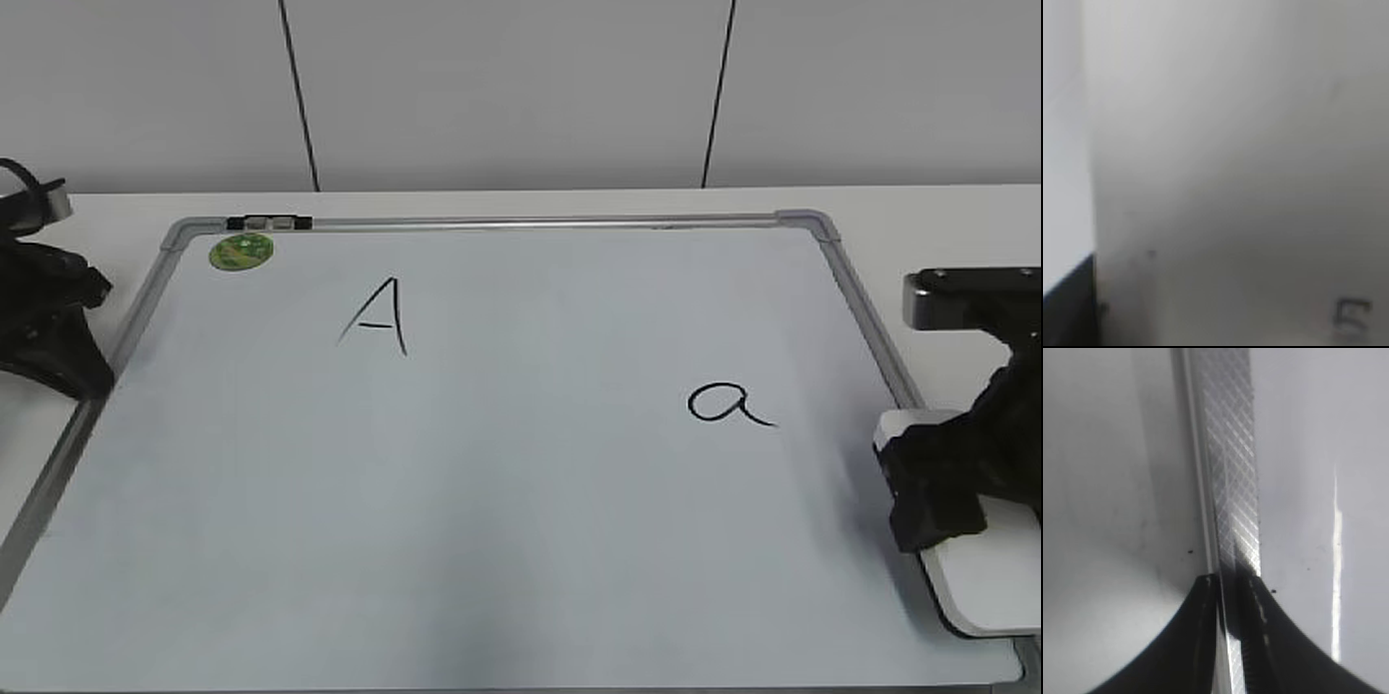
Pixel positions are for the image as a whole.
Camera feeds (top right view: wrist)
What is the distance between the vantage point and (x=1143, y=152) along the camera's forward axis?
3.48 inches

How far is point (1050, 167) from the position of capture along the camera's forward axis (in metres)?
0.185

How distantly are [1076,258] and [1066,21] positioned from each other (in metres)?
0.054

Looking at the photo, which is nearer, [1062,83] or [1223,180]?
[1223,180]

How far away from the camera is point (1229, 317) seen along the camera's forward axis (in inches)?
3.65

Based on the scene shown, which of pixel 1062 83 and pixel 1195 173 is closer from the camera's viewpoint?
pixel 1195 173

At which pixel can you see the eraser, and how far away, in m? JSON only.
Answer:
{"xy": [1363, 117], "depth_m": 0.083}

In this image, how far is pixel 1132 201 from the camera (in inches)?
3.57

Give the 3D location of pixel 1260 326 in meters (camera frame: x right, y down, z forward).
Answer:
(0.005, 0.017, 0.092)

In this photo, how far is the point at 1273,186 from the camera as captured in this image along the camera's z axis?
0.087 meters

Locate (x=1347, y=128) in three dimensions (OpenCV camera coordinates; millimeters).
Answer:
(14, -5, 84)

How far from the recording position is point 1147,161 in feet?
0.291

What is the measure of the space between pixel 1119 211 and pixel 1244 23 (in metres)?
0.025

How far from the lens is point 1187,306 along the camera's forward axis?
9.3cm

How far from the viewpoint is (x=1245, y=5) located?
0.082 m

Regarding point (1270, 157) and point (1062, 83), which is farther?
point (1062, 83)

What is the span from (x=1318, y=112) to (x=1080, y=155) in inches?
4.21

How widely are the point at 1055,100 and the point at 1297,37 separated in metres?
0.107
